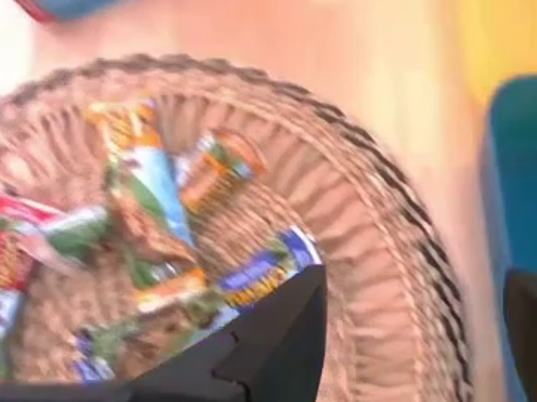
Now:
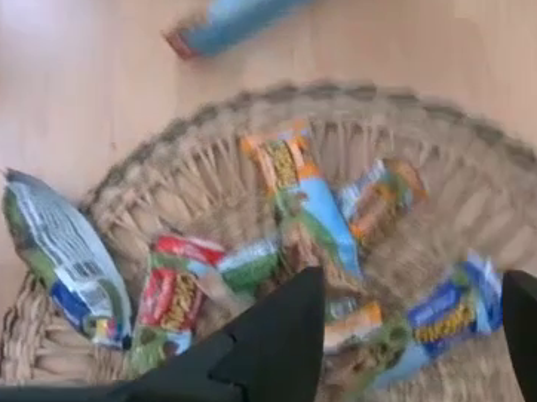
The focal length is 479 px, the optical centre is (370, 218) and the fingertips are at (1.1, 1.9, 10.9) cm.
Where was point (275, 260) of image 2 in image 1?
[104, 224]
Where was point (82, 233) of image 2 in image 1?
out of view
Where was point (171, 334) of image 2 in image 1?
out of view
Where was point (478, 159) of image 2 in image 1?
[317, 136]
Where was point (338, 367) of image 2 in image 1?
[154, 327]
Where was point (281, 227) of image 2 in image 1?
[111, 193]
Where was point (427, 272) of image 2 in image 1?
[261, 241]
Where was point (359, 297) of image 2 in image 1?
[185, 262]
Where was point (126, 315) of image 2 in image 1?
out of view
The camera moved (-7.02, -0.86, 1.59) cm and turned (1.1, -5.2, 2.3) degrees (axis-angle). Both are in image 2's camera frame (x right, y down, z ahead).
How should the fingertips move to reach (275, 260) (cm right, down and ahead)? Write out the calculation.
Same point in image 1: (104, 224)
Lens distortion: small
Corrected for the turn = (104, 224) rotated by (-1.1, 5.2, -2.3) degrees = (159, 242)
Shift in x = 159 - 275 = -116 px
Pixels from centre = 159 - 370 = -211 px
Depth = (focal length * move right - pixels from centre * move ahead) / shift = (479 * (-7.02) - (-211) * 1.59) / (-116) = (-3362.58 - (-335.49)) / (-116) = -3027.09 / (-116) = 26.1 cm
Right of the camera = (x - centre x) * depth / focal length = (275 - 370) * 26.1 / 479 = -5.2 cm
Down from the camera = (y - centre y) * depth / focal length = (260 - 218) * 26.1 / 479 = 2.3 cm
Offset = (right, down, depth) - fingertips = (-5.2, 2.3, 26.1) - (1.1, 1.9, 10.9) = (-6.3, 0.4, 15.2) cm
Is that point where the fingertips would close? no
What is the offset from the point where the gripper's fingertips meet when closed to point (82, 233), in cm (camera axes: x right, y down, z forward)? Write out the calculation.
Same point in image 1: out of view, so can't triangulate
Depth by eye: about 28.4 cm
Right of the camera = (x - centre x) * depth / focal length = (82 - 370) * 28.4 / 479 = -17.1 cm
Down from the camera = (y - centre y) * depth / focal length = (233 - 218) * 28.4 / 479 = 0.9 cm
Offset = (right, down, depth) - fingertips = (-17.1, 0.9, 28.4) - (1.1, 1.9, 10.9) = (-18.2, -1.0, 17.5) cm
Is that point where the fingertips would close? no
